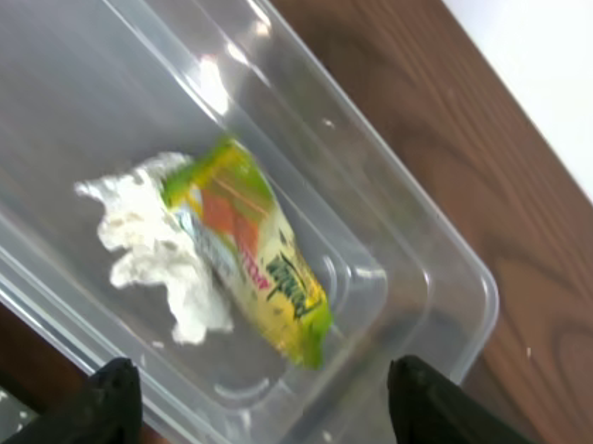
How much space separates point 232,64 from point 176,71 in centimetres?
3.2

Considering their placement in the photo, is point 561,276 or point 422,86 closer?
point 422,86

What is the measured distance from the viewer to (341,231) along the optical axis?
289mm

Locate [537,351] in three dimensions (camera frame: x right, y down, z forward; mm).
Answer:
(182, 98, 363)

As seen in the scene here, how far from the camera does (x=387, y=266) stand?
304 millimetres

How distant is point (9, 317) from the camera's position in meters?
0.21

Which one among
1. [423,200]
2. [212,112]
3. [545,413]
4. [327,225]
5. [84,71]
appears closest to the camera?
[423,200]

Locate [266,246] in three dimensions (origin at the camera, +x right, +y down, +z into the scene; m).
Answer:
(-0.016, 0.013, 0.240)

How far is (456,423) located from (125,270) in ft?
0.57

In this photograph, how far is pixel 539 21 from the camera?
0.31 metres

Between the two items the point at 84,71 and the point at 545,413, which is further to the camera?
the point at 545,413

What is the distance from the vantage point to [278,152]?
27.2 cm

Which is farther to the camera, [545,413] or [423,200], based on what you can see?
[545,413]

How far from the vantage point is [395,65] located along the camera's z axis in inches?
12.66

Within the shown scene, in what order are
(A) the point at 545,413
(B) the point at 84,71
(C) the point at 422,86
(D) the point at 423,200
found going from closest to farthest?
1. (D) the point at 423,200
2. (B) the point at 84,71
3. (C) the point at 422,86
4. (A) the point at 545,413

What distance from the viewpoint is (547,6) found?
301mm

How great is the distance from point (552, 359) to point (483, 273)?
0.22 metres

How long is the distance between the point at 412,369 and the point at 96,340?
187 millimetres

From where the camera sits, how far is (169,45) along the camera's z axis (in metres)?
0.25

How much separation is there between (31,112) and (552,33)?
321mm

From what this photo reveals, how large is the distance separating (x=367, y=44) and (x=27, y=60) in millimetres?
208

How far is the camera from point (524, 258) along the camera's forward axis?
363 mm

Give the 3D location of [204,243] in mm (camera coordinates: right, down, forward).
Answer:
(-45, 11, 221)
